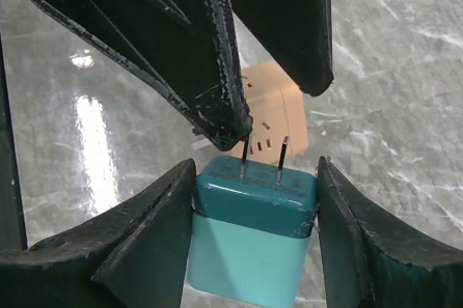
Q1. I need the width of the teal plug. (Unit: centimeters)
A1. About 3.9 cm.

